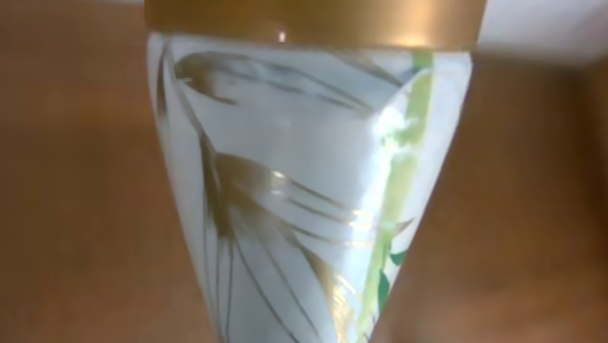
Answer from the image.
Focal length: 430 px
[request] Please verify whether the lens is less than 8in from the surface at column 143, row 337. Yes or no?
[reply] no
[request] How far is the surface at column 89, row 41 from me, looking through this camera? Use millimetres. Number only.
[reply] 463
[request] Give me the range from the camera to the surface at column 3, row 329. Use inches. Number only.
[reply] 14.4
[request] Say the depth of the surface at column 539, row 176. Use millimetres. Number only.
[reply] 815
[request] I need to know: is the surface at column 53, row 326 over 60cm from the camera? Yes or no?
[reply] no
